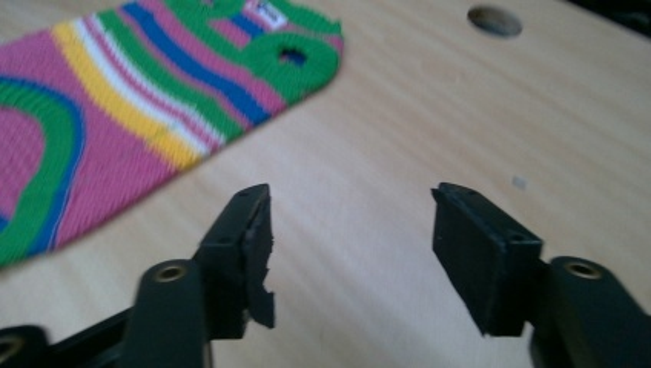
Measured from the camera, the sweater at pixel 140,108 is 23.4 centimetres away.
Between the table at pixel 496,20 and pixel 490,106, the distance is 12.2 centimetres.
The estimated distance from pixel 401,184 to the sweater at pixel 140,108 is 18.8 centimetres.
By my estimate, the table at pixel 496,20 is 31.8 centimetres from the camera.
The image puts pixel 490,106 at a depth of 25.4 centimetres.
